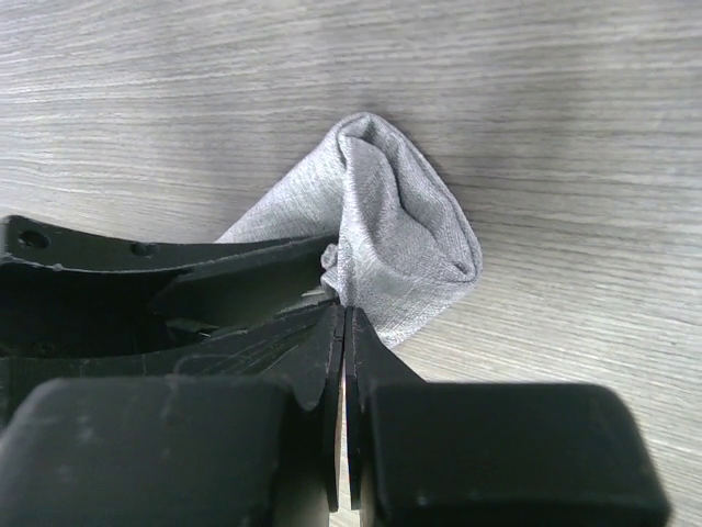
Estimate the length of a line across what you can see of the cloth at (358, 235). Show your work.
Physical size ≈ 8.3 cm
Endpoints: (293, 169), (435, 314)
Size in pixels = √((435 − 293)² + (314 − 169)²) = 203 px
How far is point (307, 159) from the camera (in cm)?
17.6
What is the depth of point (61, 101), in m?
0.267
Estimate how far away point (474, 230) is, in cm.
16.2
